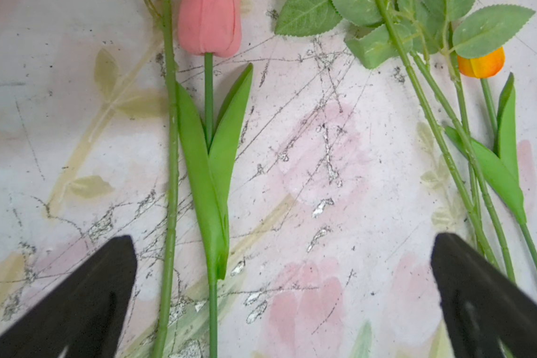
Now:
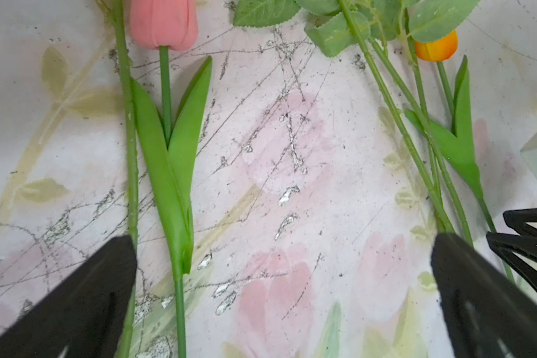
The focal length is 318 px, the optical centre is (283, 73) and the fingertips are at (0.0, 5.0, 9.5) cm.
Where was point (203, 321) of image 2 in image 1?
[234, 328]
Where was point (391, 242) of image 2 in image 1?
[426, 263]
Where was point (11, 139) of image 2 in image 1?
[64, 135]
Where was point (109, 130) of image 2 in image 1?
[152, 132]
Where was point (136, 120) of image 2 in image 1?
[179, 124]
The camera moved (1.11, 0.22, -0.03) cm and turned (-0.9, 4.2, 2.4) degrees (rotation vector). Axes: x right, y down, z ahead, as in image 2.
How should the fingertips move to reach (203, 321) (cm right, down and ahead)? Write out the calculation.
Same point in image 1: (234, 328)
Lens distortion: small
With the camera's turn undone = (234, 328) rotated by (0.9, -4.2, -2.4) degrees = (221, 325)
Shift in x = 221 - 203 = 18 px
Pixels from centre = 221 - 283 = -62 px
Depth = (focal length × move right - pixels from centre × move ahead) / shift = (318 × 1.11 - (-62) × (-0.03)) / 18 = (352.98 - 1.86) / 18 = 351.12 / 18 = 19.5 cm
Right of the camera ≈ -4.9 cm
Down from the camera ≈ 14.2 cm
From the fingertips = (right, down, depth) - fingertips = (-4.9, 14.2, 19.5) - (0.0, 5.0, 9.5) = (-4.9, 9.2, 10.0) cm
Would the fingertips close on that exact spot? no
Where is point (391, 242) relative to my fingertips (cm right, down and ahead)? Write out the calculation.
Same point in image 1: (426, 263)
Lens distortion: small
With the camera's turn undone = (426, 263) rotated by (0.9, -4.2, -2.4) degrees = (405, 245)
Shift in x = 405 - 391 = 14 px
Pixels from centre = 405 - 283 = 122 px
Depth = (focal length × move right - pixels from centre × move ahead) / shift = (318 × 1.11 - 122 × (-0.03)) / 14 = (352.98 - (-3.66)) / 14 = 356.64 / 14 = 25.5 cm
Right of the camera ≈ 8.7 cm
Down from the camera ≈ 12.7 cm
From the fingertips = (right, down, depth) - fingertips = (8.7, 12.7, 25.5) - (0.0, 5.0, 9.5) = (8.7, 7.7, 16.0) cm
Would the fingertips close on that exact spot? no
